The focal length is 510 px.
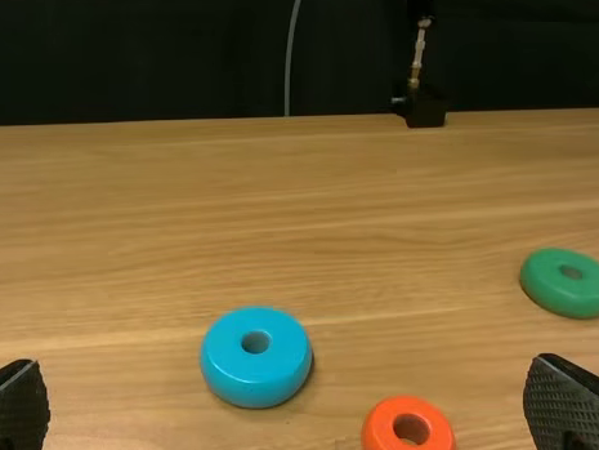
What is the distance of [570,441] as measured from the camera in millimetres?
72

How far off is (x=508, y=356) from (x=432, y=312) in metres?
0.052

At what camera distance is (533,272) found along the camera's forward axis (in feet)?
1.137

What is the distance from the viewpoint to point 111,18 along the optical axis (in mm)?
605

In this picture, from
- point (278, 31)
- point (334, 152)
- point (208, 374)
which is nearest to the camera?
point (208, 374)

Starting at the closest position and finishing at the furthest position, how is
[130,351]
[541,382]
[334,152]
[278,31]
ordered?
[541,382], [130,351], [334,152], [278,31]

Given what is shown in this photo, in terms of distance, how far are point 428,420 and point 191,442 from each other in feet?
0.374

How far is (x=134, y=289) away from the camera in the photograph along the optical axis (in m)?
0.337

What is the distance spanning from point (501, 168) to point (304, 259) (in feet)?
0.868

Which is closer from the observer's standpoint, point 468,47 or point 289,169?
point 289,169

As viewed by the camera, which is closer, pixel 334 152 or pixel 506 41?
pixel 334 152

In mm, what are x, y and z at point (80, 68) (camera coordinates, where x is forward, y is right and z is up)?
(630, -283, 202)

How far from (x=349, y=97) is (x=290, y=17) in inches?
5.50

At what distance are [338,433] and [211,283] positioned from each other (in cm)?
13.8

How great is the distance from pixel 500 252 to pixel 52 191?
0.382 m

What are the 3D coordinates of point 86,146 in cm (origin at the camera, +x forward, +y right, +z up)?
(52.2, -22.6, 8.3)

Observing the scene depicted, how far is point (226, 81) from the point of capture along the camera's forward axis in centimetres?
67.6

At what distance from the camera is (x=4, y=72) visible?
0.614m

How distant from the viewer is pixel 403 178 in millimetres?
492

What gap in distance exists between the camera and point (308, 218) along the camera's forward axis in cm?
42.2

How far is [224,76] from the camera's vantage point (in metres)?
0.671

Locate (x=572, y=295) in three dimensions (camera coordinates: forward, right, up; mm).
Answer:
(329, 174, -45)

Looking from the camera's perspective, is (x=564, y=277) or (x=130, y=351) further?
(x=564, y=277)
